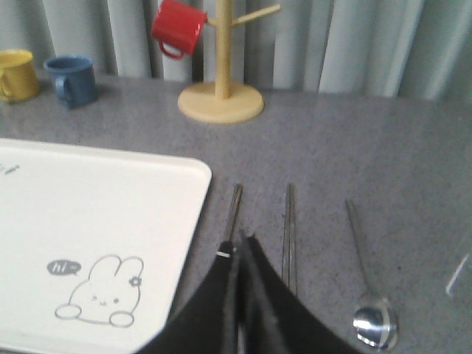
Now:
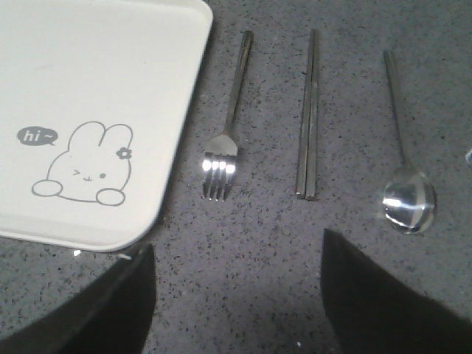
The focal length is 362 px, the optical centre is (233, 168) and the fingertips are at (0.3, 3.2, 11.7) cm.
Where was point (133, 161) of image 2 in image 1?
[143, 288]
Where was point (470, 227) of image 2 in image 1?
[430, 345]
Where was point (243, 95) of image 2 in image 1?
[234, 232]
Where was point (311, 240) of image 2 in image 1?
out of view
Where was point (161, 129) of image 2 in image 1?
[167, 261]
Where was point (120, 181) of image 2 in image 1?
[131, 305]
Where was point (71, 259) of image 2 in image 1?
out of view
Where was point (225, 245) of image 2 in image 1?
out of view
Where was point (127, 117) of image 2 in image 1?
[140, 251]
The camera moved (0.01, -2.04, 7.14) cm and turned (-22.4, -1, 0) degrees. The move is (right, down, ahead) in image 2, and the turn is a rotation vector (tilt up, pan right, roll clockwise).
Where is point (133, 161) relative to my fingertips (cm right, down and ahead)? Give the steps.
Match in image 1: (143, 288)
Lens distortion: small
With the camera's turn undone = (143, 288) rotated by (22.4, 1, 0) degrees = (154, 142)
Parallax in x = 154 - 133 = 21 px
Pixels from centre = 154 - 233 = -79 px
Depth = (focal length · move right - pixels from centre · move ahead) / parallax = (362 · 0.01 - (-79) · 7.14) / 21 = (3.62 - (-564.06)) / 21 = 567.68 / 21 = 27.0 cm
Right of the camera = (x - centre x) · depth / focal length = (133 - 233) · 27.0 / 362 = -7.5 cm
Down from the camera = (y - centre y) · depth / focal length = (161 - 168) · 27.0 / 362 = -0.5 cm
From the fingertips = (right, down, depth) - fingertips = (-7.5, -0.5, 27.0) - (0.3, 3.2, 11.7) = (-7.8, -3.7, 15.3) cm
Is that point where the fingertips would close? no
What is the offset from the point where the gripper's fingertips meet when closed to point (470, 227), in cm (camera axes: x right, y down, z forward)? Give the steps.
Match in image 1: (430, 345)
Lens distortion: small
With the camera's turn undone = (430, 345) rotated by (22.4, 1, 0) degrees = (418, 192)
Parallax in x = 418 - 470 = -52 px
Pixels from centre = 418 - 233 = 185 px
Depth = (focal length · move right - pixels from centre · move ahead) / parallax = (362 · 0.01 - 185 · 7.14) / (-52) = (3.62 - 1320.9) / (-52) = -1317.28 / (-52) = 25.3 cm
Right of the camera = (x - centre x) · depth / focal length = (470 - 233) · 25.3 / 362 = 16.6 cm
Down from the camera = (y - centre y) · depth / focal length = (227 - 168) · 25.3 / 362 = 4.1 cm
From the fingertips = (right, down, depth) - fingertips = (16.6, 4.1, 25.3) - (0.3, 3.2, 11.7) = (16.3, 0.9, 13.6) cm
Is that point where the fingertips would close? no
